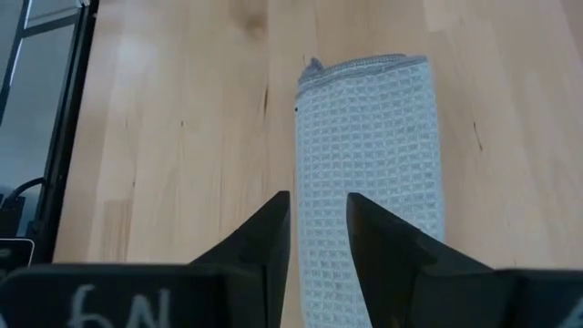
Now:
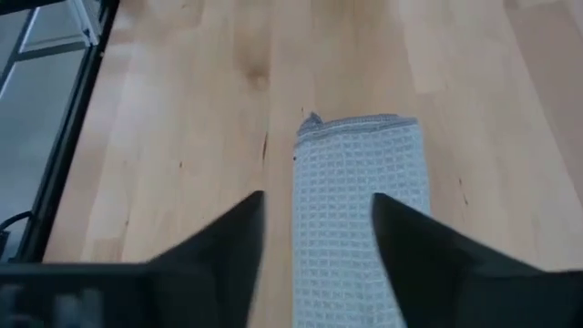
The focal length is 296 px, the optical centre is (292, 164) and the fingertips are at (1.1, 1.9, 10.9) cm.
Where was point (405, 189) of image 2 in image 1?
[413, 134]
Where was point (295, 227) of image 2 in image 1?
[298, 179]
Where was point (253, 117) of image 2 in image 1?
[252, 69]
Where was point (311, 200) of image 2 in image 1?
[315, 151]
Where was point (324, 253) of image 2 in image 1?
[328, 203]
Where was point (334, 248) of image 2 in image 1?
[339, 197]
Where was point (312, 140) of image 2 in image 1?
[314, 88]
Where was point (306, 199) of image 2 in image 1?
[309, 150]
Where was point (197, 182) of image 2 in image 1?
[199, 140]
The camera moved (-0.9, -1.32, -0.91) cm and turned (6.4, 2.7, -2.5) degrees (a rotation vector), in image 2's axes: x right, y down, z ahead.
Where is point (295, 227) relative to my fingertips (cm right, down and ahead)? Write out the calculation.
In image 1: (298, 179)
Lens distortion: small
With the camera's turn undone = (298, 179) rotated by (-6.4, -2.7, 2.5) degrees = (283, 212)
Shift in y = 212 - 227 = -15 px
Pixels from centre = 212 - 164 = 48 px
Depth = (focal length * move down - pixels from centre * move ahead) / shift = (296 * (-1.32) - 48 * (-0.91)) / (-15) = (-390.72 - (-43.68)) / (-15) = -347.04 / (-15) = 23.1 cm
Right of the camera = (x - centre x) * depth / focal length = (295 - 292) * 23.1 / 296 = 0.2 cm
Down from the camera = (y - centre y) * depth / focal length = (227 - 164) * 23.1 / 296 = 4.9 cm
Offset = (right, down, depth) - fingertips = (0.2, 4.9, 23.1) - (1.1, 1.9, 10.9) = (-0.9, 3.0, 12.2) cm
Between the fingers? no
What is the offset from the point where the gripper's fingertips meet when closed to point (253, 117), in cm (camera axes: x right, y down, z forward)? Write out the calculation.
In image 1: (252, 69)
Lens distortion: small
With the camera's turn undone = (252, 69) rotated by (-6.4, -2.7, 2.5) degrees = (242, 102)
Shift in y = 102 - 117 = -15 px
Pixels from centre = 102 - 164 = -62 px
Depth = (focal length * move down - pixels from centre * move ahead) / shift = (296 * (-1.32) - (-62) * (-0.91)) / (-15) = (-390.72 - 56.42) / (-15) = -447.14 / (-15) = 29.8 cm
Right of the camera = (x - centre x) * depth / focal length = (253 - 292) * 29.8 / 296 = -3.9 cm
Down from the camera = (y - centre y) * depth / focal length = (117 - 164) * 29.8 / 296 = -4.7 cm
Offset = (right, down, depth) - fingertips = (-3.9, -4.7, 29.8) - (1.1, 1.9, 10.9) = (-5.0, -6.6, 18.9) cm
Between the fingers? no
